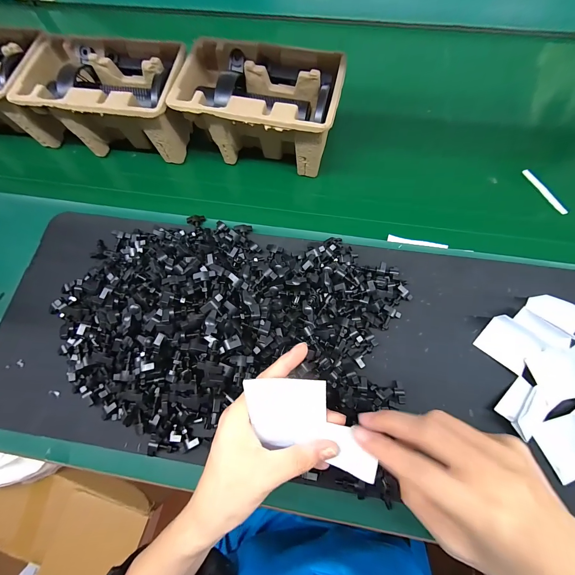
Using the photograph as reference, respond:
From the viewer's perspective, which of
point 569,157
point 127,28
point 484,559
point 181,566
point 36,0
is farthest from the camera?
point 569,157

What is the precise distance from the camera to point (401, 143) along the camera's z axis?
18.82 inches

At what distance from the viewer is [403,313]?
37.0 cm

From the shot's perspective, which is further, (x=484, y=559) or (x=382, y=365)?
(x=382, y=365)

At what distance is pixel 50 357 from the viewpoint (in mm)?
362

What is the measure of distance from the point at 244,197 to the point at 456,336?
0.428m

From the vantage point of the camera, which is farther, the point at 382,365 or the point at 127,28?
the point at 127,28

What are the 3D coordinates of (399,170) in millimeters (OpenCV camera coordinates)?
(196, -205, 492)

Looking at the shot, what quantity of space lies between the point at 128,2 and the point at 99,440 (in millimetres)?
963

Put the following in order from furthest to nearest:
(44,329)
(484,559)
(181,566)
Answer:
(44,329) > (181,566) > (484,559)

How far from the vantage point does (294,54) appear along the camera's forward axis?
0.406 meters

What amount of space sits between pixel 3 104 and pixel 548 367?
82.5 cm

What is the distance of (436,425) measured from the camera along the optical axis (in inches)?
7.27

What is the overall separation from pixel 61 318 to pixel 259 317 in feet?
0.894

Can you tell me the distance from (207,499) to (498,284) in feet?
1.364

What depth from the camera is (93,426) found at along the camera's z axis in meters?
0.334

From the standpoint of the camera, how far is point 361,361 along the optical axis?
13.42 inches

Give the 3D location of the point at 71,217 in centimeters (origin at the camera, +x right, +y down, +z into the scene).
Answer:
(-32.9, -10.7, 42.9)

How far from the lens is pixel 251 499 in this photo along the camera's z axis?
0.198 metres

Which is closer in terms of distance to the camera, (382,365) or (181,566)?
(181,566)

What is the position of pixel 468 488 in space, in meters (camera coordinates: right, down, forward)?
(0.101, 0.113, 0.158)

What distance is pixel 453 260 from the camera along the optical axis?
398mm

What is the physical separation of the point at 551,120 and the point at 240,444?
1651 millimetres
